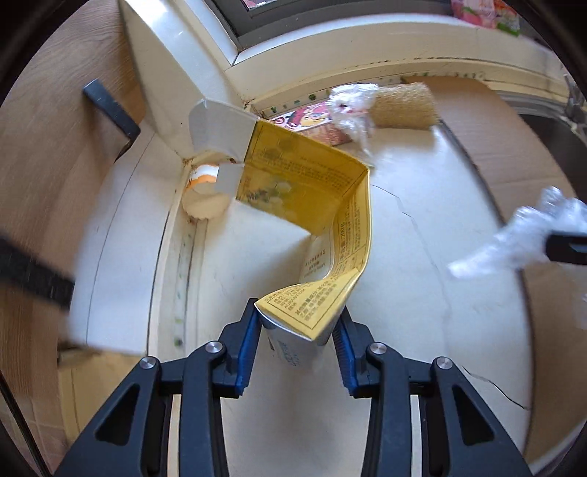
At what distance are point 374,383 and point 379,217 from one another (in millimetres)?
148

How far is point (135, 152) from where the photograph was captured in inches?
6.95

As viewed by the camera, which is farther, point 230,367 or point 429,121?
point 429,121

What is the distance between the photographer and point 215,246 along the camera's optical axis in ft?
0.78

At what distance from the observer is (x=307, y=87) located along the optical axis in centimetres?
26.3

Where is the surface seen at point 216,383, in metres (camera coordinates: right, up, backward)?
(-0.025, -0.044, -0.062)

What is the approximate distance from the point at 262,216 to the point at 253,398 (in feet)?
0.57

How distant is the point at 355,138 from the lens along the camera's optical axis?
20.7cm

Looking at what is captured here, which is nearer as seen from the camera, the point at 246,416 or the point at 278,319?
the point at 278,319

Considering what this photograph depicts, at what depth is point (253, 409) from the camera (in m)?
0.15

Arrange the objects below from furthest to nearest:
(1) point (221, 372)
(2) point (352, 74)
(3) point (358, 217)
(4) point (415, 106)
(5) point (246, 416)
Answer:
(2) point (352, 74) > (4) point (415, 106) > (5) point (246, 416) > (3) point (358, 217) > (1) point (221, 372)

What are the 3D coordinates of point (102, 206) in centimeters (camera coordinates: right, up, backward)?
(-15.8, 3.5, -13.7)

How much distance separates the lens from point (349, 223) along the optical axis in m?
0.13

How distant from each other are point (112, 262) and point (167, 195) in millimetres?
108

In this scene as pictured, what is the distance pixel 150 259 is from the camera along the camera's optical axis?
0.19 m

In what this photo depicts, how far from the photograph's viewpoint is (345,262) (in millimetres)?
120

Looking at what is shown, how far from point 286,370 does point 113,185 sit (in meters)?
0.22

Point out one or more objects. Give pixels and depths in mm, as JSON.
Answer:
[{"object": "white counter", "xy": [404, 294], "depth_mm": 150}, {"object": "orange-and-white paper cup", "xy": [201, 195], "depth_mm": 229}, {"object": "flattened yellow carton", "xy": [312, 184], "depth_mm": 145}]
